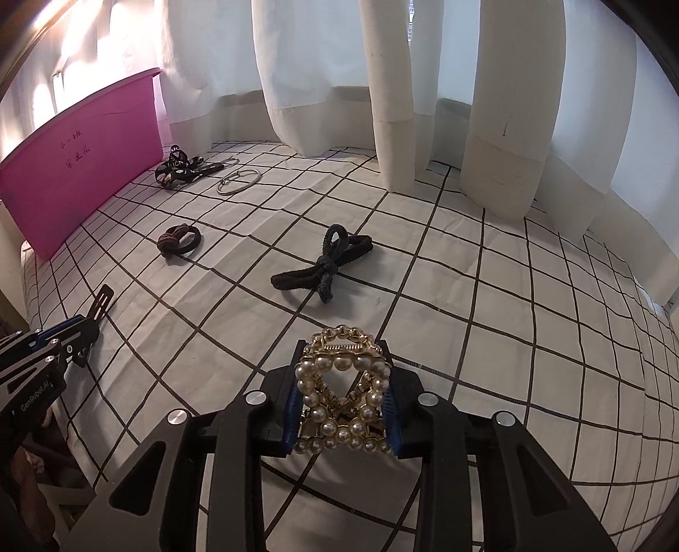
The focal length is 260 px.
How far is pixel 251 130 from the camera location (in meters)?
0.354

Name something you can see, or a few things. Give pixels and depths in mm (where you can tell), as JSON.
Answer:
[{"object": "curtain", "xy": [323, 77], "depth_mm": 245}, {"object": "dark tie", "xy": [327, 268]}, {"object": "pearl clip", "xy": [340, 395]}]

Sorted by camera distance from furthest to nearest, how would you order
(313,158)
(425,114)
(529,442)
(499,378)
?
(313,158), (425,114), (499,378), (529,442)

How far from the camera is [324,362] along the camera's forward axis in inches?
3.44

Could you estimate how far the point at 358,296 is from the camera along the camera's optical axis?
0.506 ft

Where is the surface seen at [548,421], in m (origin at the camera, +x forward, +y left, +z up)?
(0.095, -0.114, -0.072)

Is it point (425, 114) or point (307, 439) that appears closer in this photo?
point (307, 439)

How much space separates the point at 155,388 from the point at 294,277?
0.105 m

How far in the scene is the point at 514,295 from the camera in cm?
15.3

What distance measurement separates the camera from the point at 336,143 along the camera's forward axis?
31.8 cm

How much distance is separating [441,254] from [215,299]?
15.6 centimetres

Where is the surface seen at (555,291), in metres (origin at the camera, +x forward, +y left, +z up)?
(0.153, -0.167, -0.002)

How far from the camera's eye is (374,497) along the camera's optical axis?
0.084 metres

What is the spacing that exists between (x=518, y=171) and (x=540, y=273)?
3.54 inches

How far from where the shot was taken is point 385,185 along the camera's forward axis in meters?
0.233

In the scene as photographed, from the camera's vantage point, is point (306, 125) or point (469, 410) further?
point (306, 125)

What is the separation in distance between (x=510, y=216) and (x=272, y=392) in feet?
0.809

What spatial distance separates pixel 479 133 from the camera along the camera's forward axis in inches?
6.95
